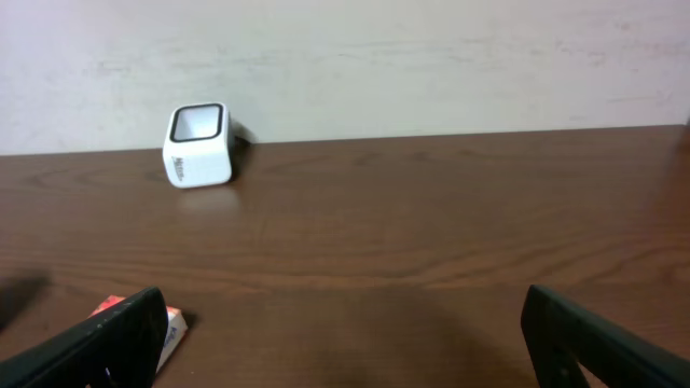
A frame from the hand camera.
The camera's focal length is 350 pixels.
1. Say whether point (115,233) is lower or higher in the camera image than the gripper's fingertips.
higher
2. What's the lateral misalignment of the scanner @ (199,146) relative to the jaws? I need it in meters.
0.193 meters to the left
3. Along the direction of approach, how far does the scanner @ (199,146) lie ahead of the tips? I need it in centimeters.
37.8 centimeters
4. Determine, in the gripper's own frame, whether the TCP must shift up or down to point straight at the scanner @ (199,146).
down
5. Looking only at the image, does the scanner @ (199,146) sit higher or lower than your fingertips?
higher
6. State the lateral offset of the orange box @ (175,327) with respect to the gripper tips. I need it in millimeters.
44 millimeters to the left
